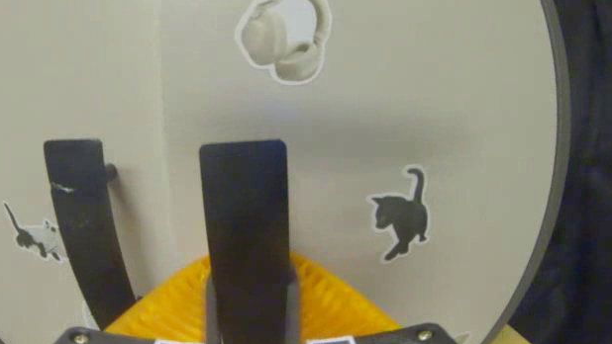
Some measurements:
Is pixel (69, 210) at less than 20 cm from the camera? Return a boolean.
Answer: True
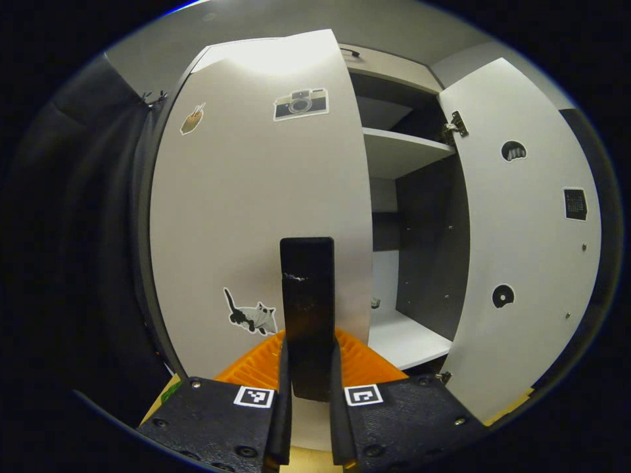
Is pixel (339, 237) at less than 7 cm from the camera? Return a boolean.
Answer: False
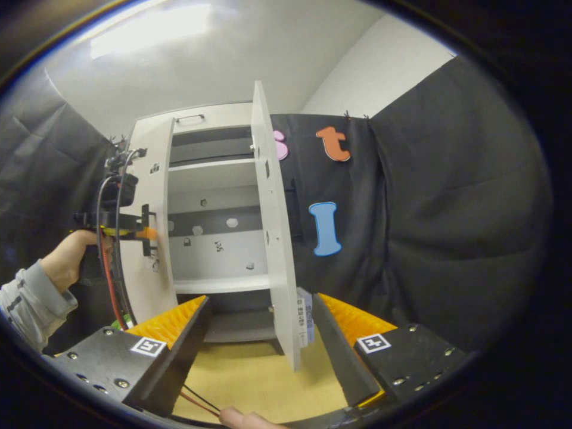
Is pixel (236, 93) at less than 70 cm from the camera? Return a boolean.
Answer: False
